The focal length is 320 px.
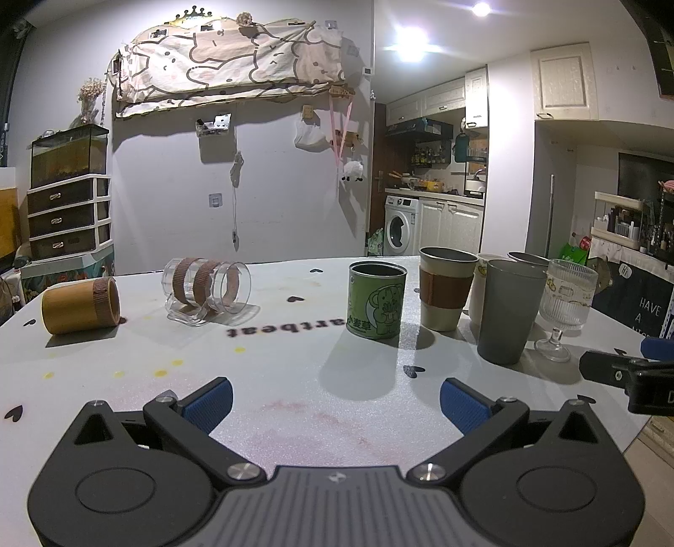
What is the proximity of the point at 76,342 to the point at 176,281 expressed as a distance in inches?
7.16

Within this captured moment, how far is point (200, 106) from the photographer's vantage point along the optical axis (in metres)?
0.96

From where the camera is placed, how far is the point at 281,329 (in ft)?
1.33

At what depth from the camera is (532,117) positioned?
1332mm

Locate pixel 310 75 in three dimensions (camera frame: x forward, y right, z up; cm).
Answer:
(101.4, -10.3, 93.3)

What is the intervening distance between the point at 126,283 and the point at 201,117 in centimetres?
82.2

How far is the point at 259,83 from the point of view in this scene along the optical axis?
97.4 centimetres

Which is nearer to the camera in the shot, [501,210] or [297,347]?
[297,347]

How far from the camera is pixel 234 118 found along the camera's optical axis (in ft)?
3.38

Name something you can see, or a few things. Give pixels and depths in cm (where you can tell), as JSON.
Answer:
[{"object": "sleeved paper cup", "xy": [447, 288], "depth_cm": 38.1}, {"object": "green tin cup", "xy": [376, 305], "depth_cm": 37.2}, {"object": "ribbed stemmed glass", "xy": [565, 309]}, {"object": "white table", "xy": [274, 379], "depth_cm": 30.1}, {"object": "grey tumbler", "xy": [508, 312], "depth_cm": 30.6}, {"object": "bamboo cup", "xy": [80, 306], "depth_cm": 32.7}]

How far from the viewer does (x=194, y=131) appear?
100.2 cm

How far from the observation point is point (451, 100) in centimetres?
206.5

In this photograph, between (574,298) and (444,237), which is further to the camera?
(444,237)

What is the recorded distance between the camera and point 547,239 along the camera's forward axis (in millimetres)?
1622

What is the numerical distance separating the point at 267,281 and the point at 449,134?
117.76 inches

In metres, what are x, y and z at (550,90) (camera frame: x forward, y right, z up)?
(1.127, 1.206, 1.217)

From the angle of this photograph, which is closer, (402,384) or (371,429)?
(371,429)

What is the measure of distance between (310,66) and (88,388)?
4.294 ft
